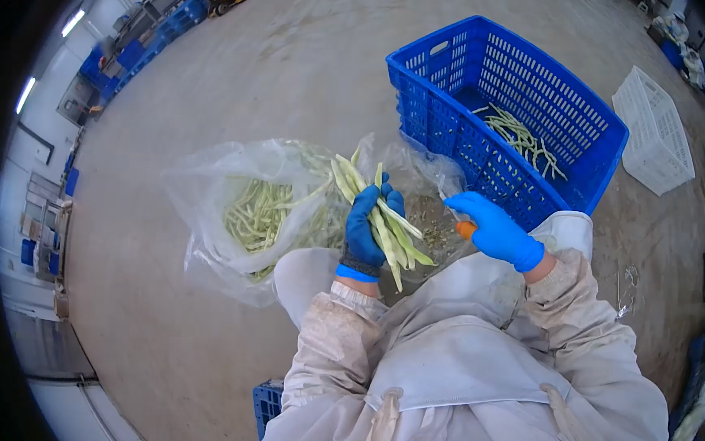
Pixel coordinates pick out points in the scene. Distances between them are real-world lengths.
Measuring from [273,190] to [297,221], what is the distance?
7.76 inches

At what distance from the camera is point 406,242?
0.339 m

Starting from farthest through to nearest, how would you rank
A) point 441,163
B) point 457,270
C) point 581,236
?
point 441,163 > point 457,270 > point 581,236

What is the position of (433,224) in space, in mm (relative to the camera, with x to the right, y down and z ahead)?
(289, 13, 864)

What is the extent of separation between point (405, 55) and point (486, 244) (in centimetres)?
62.9

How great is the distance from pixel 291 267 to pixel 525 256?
0.379 m

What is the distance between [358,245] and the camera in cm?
37.1

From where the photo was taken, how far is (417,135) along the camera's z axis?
2.868 ft

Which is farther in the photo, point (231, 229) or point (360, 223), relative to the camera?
point (231, 229)

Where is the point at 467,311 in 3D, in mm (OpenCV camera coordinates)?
(221, 177, 431)

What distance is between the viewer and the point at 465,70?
2.978 ft

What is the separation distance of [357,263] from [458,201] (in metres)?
0.183

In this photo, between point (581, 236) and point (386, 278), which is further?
point (386, 278)

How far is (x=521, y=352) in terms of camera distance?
0.756 feet

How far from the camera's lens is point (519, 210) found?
1.959 feet

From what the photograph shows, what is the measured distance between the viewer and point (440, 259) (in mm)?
771

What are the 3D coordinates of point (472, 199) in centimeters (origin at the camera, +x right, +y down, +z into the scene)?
(17.9, -3.2, 34.6)

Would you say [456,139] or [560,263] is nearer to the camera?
[560,263]

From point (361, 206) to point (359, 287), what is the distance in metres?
0.121

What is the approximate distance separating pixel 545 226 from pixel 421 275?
443 millimetres

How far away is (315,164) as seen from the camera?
0.759m

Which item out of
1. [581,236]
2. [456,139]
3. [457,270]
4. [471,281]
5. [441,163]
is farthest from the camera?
[441,163]

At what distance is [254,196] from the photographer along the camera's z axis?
0.816 m
